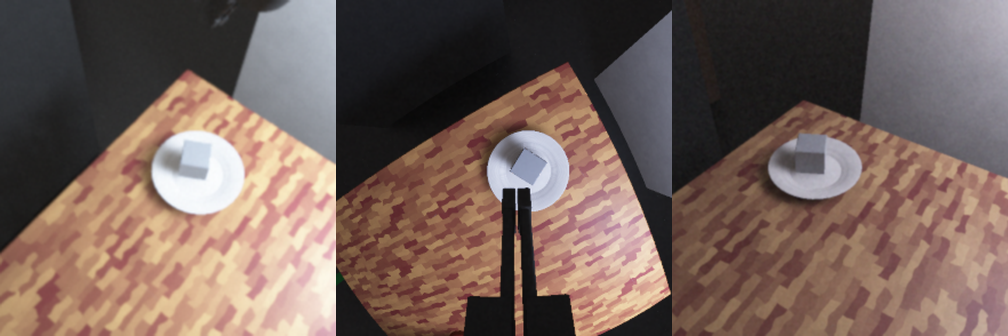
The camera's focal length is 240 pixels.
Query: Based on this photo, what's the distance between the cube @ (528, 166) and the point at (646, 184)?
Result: 106.5cm
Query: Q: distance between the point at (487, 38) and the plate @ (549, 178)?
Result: 72.0cm
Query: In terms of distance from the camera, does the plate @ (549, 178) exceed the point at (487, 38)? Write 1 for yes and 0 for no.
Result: 0
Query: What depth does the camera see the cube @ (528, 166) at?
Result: 41.6cm
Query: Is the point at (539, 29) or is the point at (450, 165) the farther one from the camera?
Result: The point at (539, 29)
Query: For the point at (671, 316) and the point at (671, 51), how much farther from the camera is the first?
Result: 77.5cm
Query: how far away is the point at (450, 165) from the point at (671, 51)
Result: 65.0cm
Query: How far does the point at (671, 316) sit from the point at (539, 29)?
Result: 220.0cm
